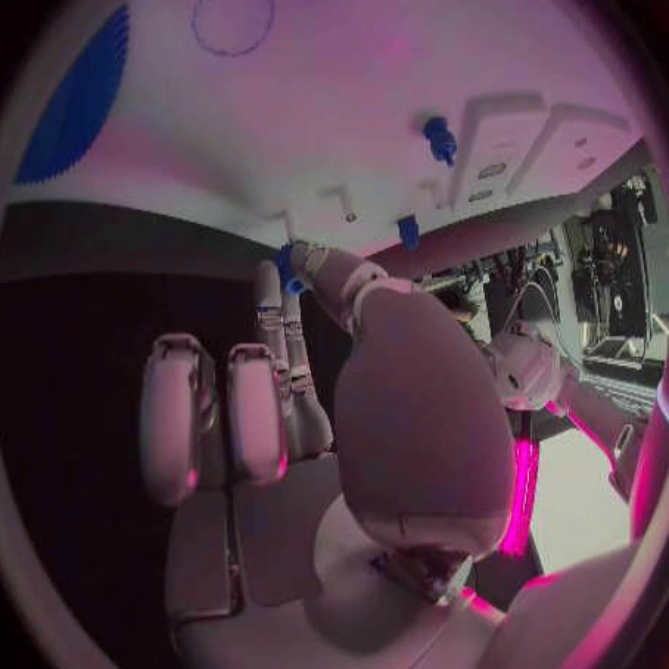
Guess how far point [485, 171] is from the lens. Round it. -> Maybe 11 cm.
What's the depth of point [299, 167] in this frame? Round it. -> 10 cm or so.
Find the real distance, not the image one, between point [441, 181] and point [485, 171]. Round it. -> Looks like 4 cm.
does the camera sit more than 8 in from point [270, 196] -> no
